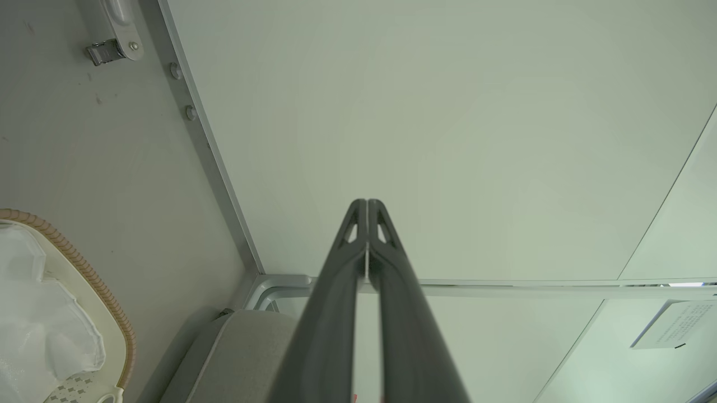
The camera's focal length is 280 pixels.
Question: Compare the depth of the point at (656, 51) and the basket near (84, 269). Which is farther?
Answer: Looks like the point at (656, 51).

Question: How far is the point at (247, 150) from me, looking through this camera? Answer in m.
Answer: Looks like 0.679 m.

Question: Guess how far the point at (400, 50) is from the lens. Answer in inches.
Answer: I'd say 20.8 in.

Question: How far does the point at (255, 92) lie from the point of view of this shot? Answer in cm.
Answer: That's 60.2 cm.

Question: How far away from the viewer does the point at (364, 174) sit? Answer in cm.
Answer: Somewhere near 68.5 cm.

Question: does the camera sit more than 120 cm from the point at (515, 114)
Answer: No.

